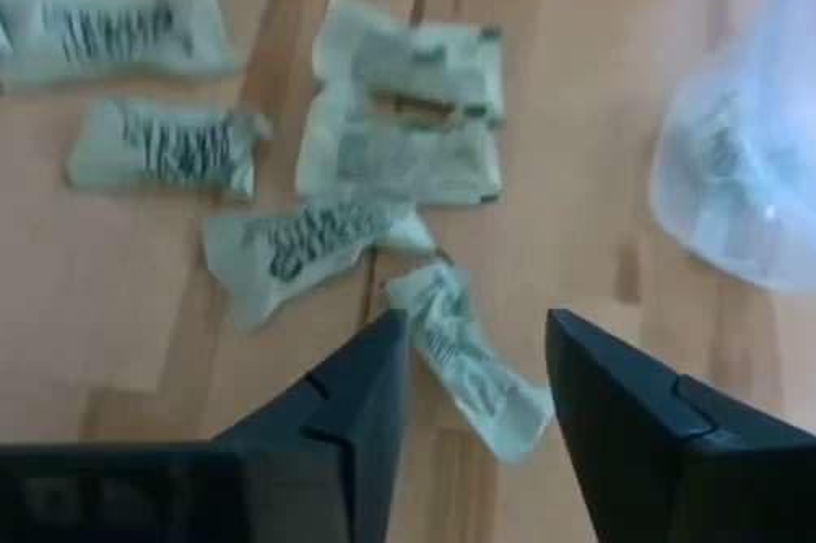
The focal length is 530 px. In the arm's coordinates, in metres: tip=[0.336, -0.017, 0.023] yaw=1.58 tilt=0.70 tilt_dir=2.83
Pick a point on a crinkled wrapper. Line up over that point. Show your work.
Crinkled wrapper: pixel (464, 348)
Going straight down, the gripper lands at: (453, 350)
Gap right in the picture ≈ 0.003 m
Gap up in the picture ≈ 0.001 m
Picture right, in the arm's axes = (cos(yaw), sin(yaw)) = (cos(1.58), sin(1.58)) = (-0.009, 1.000)
Picture up, in the arm's axes = (-sin(yaw), cos(yaw)) = (-1.000, -0.009)
Move = gap right × picture right + gap up × picture up = 0.003 × (-0.009, 1.000) + 0.001 × (-1.000, -0.009) = (-0.001, 0.003) m
Target = tip + move = (0.336, -0.017) + (-0.001, 0.003) = (0.335, -0.014) m
Distance to move = √((-0.001)² + 0.003²) = 0.003 m
Lined up to begin with (within 0.02 m)? 0.003 < 0.02, so yes
